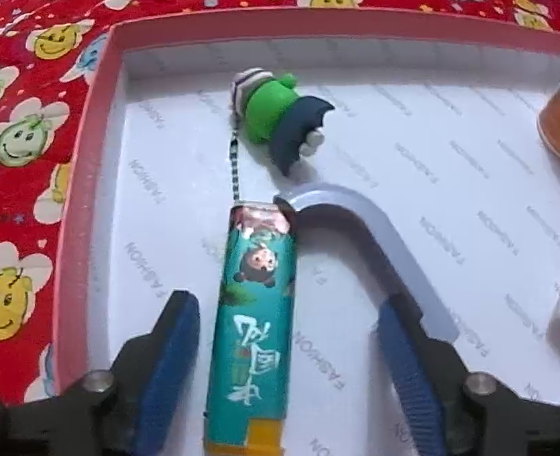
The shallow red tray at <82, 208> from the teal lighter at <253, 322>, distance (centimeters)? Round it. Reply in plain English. Just about 6 cm.
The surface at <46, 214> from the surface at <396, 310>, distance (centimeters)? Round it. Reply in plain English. Just about 13 cm.
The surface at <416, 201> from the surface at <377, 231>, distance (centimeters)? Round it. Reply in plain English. Just about 4 cm.
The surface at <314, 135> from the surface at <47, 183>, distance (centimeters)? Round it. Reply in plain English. Just about 11 cm.
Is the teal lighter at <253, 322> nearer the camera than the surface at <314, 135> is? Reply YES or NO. YES
